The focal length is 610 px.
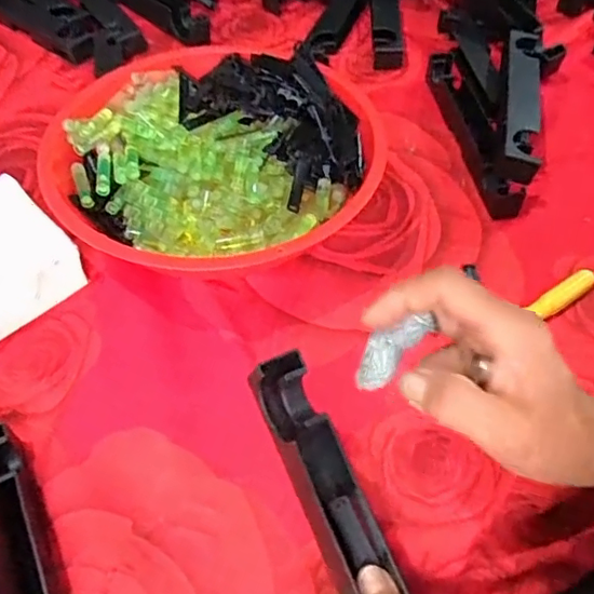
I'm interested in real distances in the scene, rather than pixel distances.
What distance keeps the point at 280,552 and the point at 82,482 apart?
0.409ft

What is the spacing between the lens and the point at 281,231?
464mm

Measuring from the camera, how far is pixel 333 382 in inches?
16.26

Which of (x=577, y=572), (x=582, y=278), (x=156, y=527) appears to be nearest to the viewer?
(x=156, y=527)

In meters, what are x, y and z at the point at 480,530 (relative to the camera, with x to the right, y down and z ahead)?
(0.110, 0.140, 0.367)

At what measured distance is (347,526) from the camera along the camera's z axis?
306 millimetres

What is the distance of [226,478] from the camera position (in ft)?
1.221

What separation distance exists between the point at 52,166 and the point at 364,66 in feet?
1.152

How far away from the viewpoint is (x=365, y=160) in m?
0.457

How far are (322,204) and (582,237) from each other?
219 millimetres

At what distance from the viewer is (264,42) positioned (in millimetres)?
676

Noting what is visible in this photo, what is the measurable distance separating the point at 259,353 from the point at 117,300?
107mm

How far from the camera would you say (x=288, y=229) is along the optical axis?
0.465 m

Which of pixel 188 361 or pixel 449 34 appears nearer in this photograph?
pixel 188 361

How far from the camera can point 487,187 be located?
20.30 inches

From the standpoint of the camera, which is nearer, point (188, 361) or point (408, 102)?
point (188, 361)

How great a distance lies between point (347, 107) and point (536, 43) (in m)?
0.241

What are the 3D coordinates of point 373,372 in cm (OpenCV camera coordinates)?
(3.7, 3.7, 30.1)

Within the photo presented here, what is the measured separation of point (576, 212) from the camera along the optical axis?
20.32 inches

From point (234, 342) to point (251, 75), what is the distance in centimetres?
23.3

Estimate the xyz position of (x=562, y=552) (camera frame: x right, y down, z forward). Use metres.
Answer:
(0.174, 0.167, 0.401)

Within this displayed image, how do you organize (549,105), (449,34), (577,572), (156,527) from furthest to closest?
(449,34) > (549,105) > (577,572) > (156,527)

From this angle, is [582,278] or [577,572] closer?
[577,572]
